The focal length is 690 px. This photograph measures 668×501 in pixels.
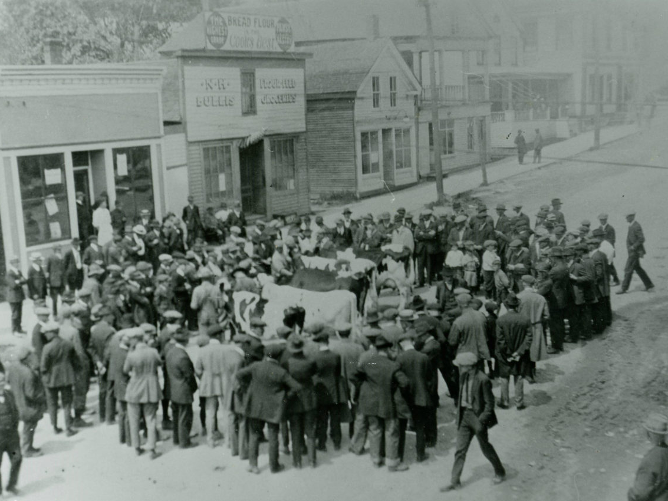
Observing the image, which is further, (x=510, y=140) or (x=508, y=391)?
(x=510, y=140)

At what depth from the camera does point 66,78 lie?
1778 centimetres

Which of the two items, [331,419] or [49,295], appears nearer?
[331,419]

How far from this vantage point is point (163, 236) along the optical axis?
17548mm

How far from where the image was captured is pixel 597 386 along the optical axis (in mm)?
12126

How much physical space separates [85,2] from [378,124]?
15.0 metres

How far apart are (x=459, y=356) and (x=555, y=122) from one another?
52.1 feet

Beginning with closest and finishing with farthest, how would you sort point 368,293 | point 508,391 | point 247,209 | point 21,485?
1. point 21,485
2. point 508,391
3. point 368,293
4. point 247,209

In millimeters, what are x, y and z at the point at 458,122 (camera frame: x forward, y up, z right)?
(25887, 4799, 4653)

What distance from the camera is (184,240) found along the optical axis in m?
20.2

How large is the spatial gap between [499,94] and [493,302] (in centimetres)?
1203

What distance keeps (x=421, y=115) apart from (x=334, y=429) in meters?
18.5

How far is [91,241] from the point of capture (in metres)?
15.6

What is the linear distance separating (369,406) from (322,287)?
5.04 meters

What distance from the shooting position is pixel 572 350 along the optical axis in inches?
538

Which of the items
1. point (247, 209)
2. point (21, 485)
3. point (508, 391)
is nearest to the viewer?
point (21, 485)

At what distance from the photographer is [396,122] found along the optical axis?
2635 centimetres

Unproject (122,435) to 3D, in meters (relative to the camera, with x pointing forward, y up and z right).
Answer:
(10.35, -2.79, -3.20)

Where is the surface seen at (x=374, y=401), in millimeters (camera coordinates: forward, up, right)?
(9379, -2047, 552)

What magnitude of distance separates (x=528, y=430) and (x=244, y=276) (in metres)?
6.03

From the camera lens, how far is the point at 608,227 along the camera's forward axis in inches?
638

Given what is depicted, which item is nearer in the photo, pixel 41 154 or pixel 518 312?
pixel 518 312

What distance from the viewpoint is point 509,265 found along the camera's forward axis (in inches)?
577
